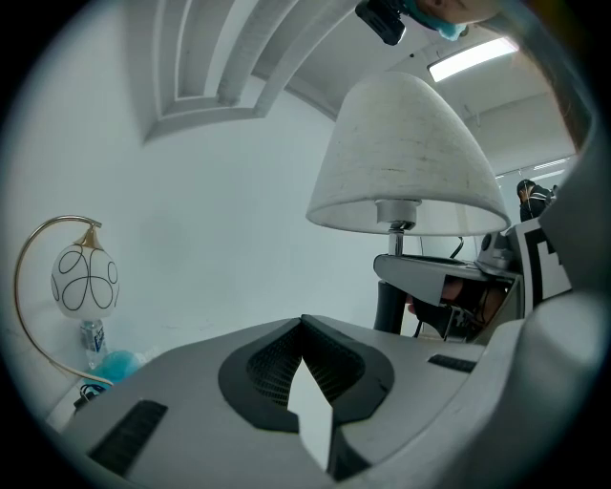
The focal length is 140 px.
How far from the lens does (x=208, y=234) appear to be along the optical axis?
0.455 metres

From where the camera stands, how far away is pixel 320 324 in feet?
0.283

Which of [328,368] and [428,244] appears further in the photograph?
[428,244]

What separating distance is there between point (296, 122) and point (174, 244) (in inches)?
37.69

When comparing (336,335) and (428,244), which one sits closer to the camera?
(336,335)

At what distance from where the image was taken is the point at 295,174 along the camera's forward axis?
0.706 metres

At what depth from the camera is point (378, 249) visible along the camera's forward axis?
1.078m

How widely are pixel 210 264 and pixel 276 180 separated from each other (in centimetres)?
45.6

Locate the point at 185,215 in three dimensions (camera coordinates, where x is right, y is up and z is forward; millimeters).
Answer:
(-421, 103, 414)

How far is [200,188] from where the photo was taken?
0.450 m

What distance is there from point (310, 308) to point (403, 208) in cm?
62.8

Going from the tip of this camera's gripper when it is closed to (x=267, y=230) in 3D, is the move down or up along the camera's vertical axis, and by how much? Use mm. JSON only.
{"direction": "up", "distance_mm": 112}

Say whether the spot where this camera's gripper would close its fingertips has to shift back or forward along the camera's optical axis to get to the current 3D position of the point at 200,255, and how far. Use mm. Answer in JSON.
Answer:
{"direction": "forward", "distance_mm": 323}

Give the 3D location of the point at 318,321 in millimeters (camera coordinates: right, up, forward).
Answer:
(8, -52, 91)

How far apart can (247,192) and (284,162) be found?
268 mm

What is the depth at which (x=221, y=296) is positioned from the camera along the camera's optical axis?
45.2cm

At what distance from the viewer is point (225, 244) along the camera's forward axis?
19.11 inches

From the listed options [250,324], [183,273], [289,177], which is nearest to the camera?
[183,273]

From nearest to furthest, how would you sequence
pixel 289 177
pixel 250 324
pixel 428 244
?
pixel 250 324, pixel 289 177, pixel 428 244

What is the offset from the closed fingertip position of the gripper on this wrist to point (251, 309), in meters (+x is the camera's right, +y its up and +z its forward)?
(-0.217, -0.197, 0.397)

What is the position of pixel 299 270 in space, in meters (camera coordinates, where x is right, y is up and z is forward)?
(-0.030, -0.119, 0.648)

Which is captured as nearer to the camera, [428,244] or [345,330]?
[345,330]

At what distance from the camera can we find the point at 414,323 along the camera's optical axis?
152.4 cm

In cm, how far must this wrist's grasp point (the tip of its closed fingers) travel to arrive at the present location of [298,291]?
54.8

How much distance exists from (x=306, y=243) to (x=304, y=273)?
14.6 centimetres

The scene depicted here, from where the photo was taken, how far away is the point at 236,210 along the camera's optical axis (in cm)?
52.0

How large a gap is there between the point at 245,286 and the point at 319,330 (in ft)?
1.641
